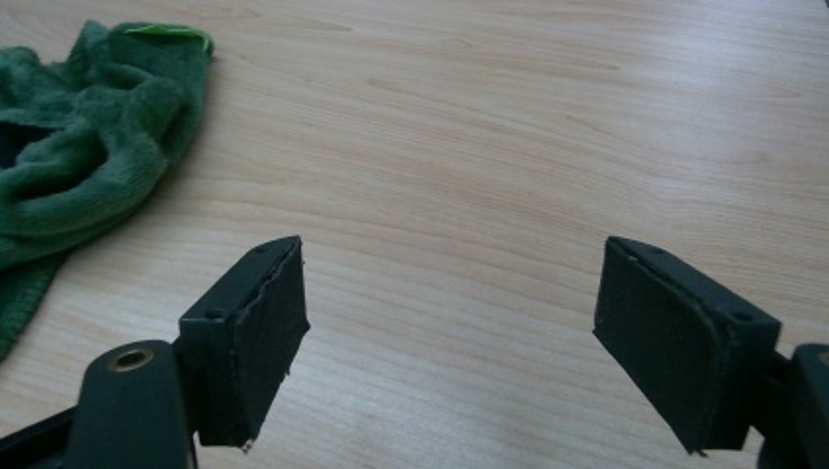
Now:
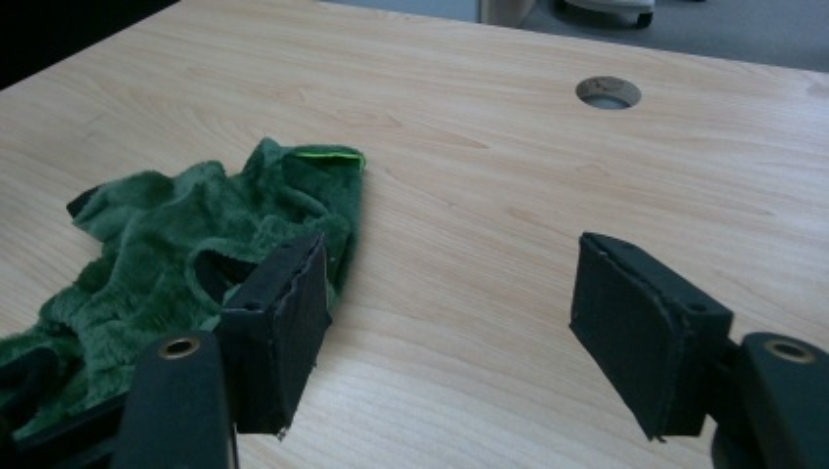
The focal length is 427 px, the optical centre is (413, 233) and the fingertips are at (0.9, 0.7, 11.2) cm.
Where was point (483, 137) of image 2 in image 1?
[347, 21]
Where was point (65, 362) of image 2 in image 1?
out of view
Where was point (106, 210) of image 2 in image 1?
out of view
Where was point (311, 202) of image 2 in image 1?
[140, 74]
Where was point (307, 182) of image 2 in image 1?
[136, 56]
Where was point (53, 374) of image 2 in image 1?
out of view
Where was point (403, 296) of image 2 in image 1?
[252, 164]
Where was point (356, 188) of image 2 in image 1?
[199, 65]
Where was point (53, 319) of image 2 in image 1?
out of view
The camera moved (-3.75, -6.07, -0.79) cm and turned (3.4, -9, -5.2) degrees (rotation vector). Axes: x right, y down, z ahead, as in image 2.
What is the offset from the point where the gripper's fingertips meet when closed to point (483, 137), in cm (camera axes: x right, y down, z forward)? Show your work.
In image 1: (347, 21)
Lens distortion: small
Corrected for the turn = (347, 21) rotated by (-3.4, 9, 5.2) degrees = (433, 51)
Shift in y = 51 − 137 = -86 px
Pixels from centre = 51 − 233 = -182 px
Depth = (focal length × move down − pixels from centre × move ahead) ÷ shift = (427 × (-6.07) − (-182) × (-0.79)) ÷ (-86) = (-2591.89 − 143.78) ÷ (-86) = -2735.67 ÷ (-86) = 31.8 cm
Right of the camera = (x − centre x) × depth ÷ focal length = (483 − 413) × 31.8 ÷ 427 = 5.2 cm
Down from the camera = (y − centre y) × depth ÷ focal length = (137 − 233) × 31.8 ÷ 427 = -7.1 cm
From the fingertips = (right, down, depth) − fingertips = (5.2, -7.1, 31.8) − (0.9, 0.7, 11.2) = (4.3, -7.8, 20.6) cm
Between the fingers? no
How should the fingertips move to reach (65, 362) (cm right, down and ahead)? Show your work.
In image 1: out of view, so can't triangulate
Estimated depth ≈ 19.9 cm
Right of the camera ≈ -16.4 cm
Down from the camera ≈ 6.1 cm
From the fingertips = (right, down, depth) − fingertips = (-16.4, 6.1, 19.9) − (0.9, 0.7, 11.2) = (-17.3, 5.4, 8.7) cm
Between the fingers? no
